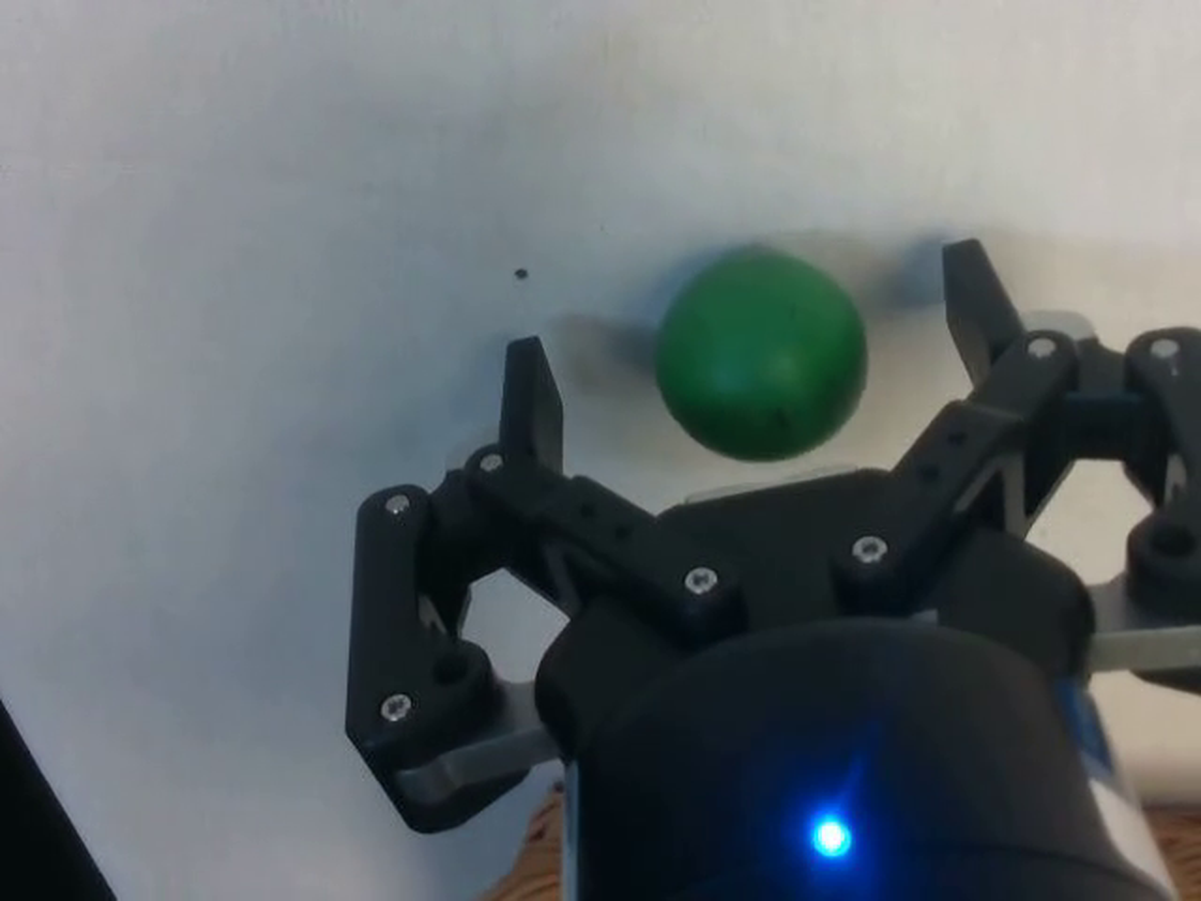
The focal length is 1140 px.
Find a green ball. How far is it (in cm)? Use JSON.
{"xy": [760, 355], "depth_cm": 21.7}
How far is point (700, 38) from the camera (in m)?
0.22
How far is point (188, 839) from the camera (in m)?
0.41
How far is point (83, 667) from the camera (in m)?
0.35
